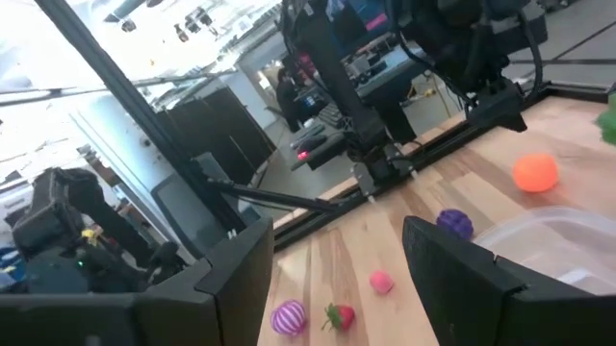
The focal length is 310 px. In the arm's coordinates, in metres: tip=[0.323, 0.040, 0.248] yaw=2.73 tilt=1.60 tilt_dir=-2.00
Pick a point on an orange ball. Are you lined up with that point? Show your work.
Orange ball: pixel (534, 173)
Spot straight below the gripper: below the picture
Offset right in the picture ≈ 0.216 m
Offset up in the picture ≈ 0.307 m
Picture right, in the arm's axes = (cos(yaw), sin(yaw)) = (cos(2.73), sin(2.73)) = (-0.916, 0.400)
Picture up, in the arm's axes = (-sin(yaw), cos(yaw)) = (-0.400, -0.916)
Move = offset right × picture right + offset up × picture up = 0.216 × (-0.916, 0.400) + 0.307 × (-0.400, -0.916) = (-0.321, -0.195) m
Target = tip + move = (0.323, 0.040) + (-0.321, -0.195) = (0.002, -0.155) m
Length of the move = √((-0.321)² + (-0.195)²) = 0.376 m
Lined up (within 0.02 m)? 0.376 ≥ 0.02, so no
